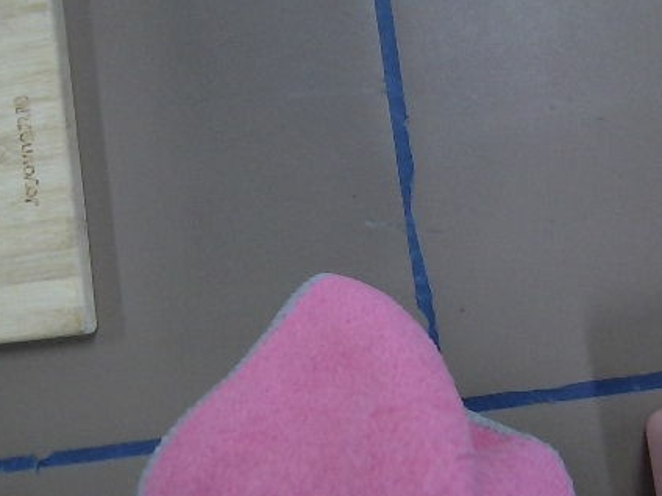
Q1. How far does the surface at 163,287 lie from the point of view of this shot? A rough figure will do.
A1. around 47 cm

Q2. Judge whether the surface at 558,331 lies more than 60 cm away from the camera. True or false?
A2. false

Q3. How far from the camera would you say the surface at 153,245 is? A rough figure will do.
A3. around 47 cm

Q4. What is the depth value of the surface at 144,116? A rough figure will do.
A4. around 48 cm

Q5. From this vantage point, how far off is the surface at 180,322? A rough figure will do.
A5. around 46 cm

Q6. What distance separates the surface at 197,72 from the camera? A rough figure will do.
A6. around 47 cm

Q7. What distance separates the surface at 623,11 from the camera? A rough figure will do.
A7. around 43 cm

